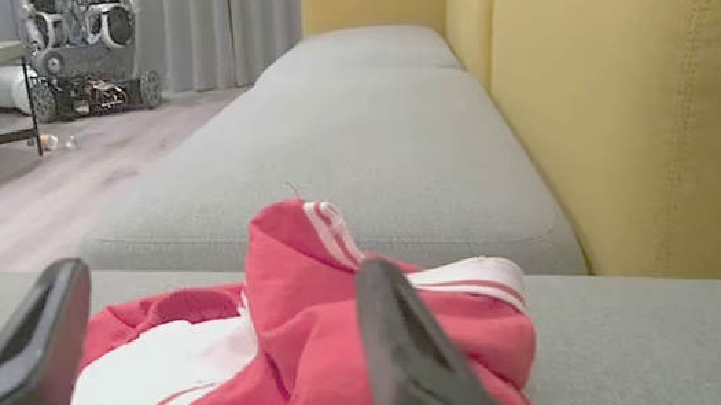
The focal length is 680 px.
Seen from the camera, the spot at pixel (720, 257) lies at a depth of 64.5 centimetres.
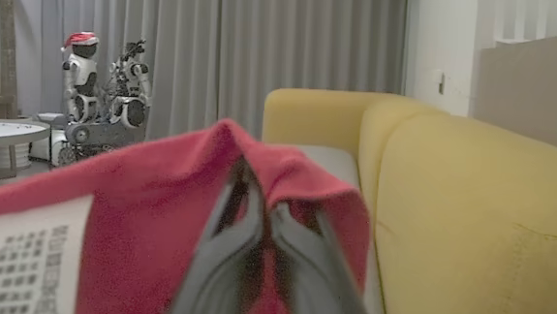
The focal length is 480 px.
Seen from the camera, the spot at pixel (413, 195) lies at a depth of 84.4 centimetres.
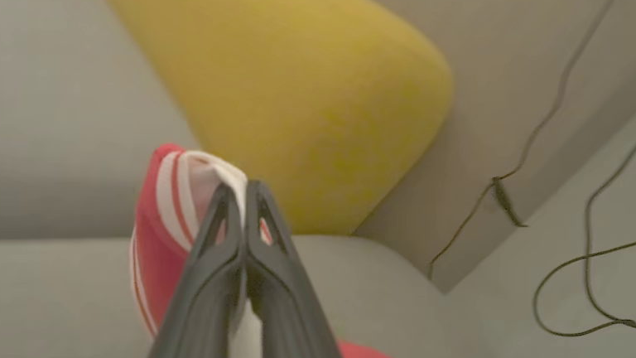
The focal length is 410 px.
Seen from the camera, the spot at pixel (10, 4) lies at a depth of 64.7 centimetres.
